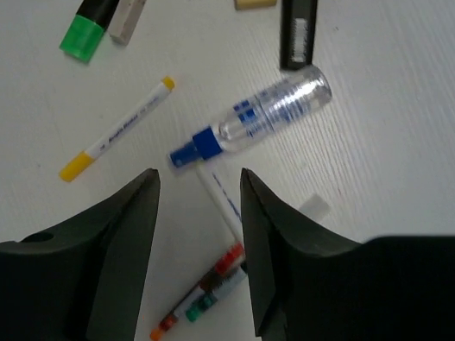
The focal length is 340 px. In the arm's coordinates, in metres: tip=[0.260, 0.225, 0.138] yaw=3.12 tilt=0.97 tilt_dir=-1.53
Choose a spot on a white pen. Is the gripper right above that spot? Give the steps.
White pen: pixel (85, 159)
Where the gripper would land: (219, 172)
Offset right in the picture ≈ -0.110 m
Offset up in the picture ≈ 0.010 m
Picture right, in the arm's axes = (cos(yaw), sin(yaw)) = (cos(3.12), sin(3.12)) = (-1.000, 0.022)
Picture up, in the arm's axes = (-sin(yaw), cos(yaw)) = (-0.022, -1.000)
Move = offset right × picture right + offset up × picture up = -0.110 × (-1.000, 0.022) + 0.010 × (-0.022, -1.000) = (0.110, -0.012) m
Target = tip + move = (0.260, 0.225) + (0.110, -0.012) = (0.370, 0.213) m
Distance to move = √(0.110² + (-0.012)²) = 0.111 m
Lined up (within 0.02 m)? 0.111 ≥ 0.02, so no
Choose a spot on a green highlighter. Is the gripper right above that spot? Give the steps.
Green highlighter: pixel (79, 43)
Where the gripper would land: (219, 172)
Offset right in the picture ≈ -0.114 m
Offset up in the picture ≈ 0.105 m
Picture right, in the arm's axes = (cos(yaw), sin(yaw)) = (cos(3.12), sin(3.12)) = (-1.000, 0.022)
Picture up, in the arm's axes = (-sin(yaw), cos(yaw)) = (-0.022, -1.000)
Move = offset right × picture right + offset up × picture up = -0.114 × (-1.000, 0.022) + 0.105 × (-0.022, -1.000) = (0.112, -0.108) m
Target = tip + move = (0.260, 0.225) + (0.112, -0.108) = (0.372, 0.117) m
Distance to move = √(0.112² + (-0.108)²) = 0.156 m
Lined up (within 0.02 m)? 0.156 ≥ 0.02, so no
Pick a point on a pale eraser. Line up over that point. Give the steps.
Pale eraser: pixel (131, 3)
Where the gripper would land: (219, 172)
Offset right in the picture ≈ -0.070 m
Offset up in the picture ≈ 0.135 m
Picture right, in the arm's axes = (cos(yaw), sin(yaw)) = (cos(3.12), sin(3.12)) = (-1.000, 0.022)
Picture up, in the arm's axes = (-sin(yaw), cos(yaw)) = (-0.022, -1.000)
Move = offset right × picture right + offset up × picture up = -0.070 × (-1.000, 0.022) + 0.135 × (-0.022, -1.000) = (0.067, -0.137) m
Target = tip + move = (0.260, 0.225) + (0.067, -0.137) = (0.327, 0.088) m
Distance to move = √(0.067² + (-0.137)²) = 0.153 m
Lined up before the move (within 0.02 m)? 0.153 ≥ 0.02, so no
